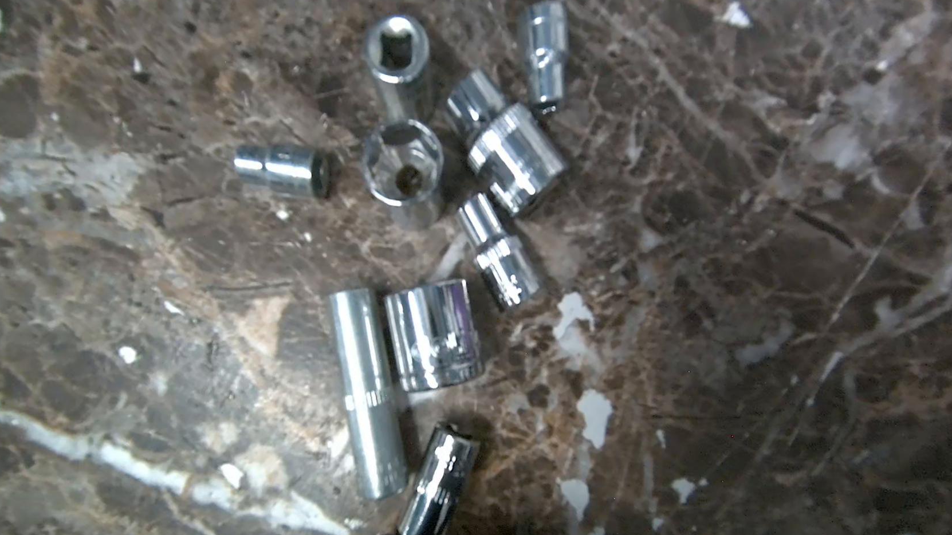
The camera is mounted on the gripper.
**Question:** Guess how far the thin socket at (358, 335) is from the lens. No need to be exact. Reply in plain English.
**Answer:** The thin socket at (358, 335) has a depth from the camera of 3 inches.

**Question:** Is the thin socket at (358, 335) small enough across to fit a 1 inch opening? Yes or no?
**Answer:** Yes.

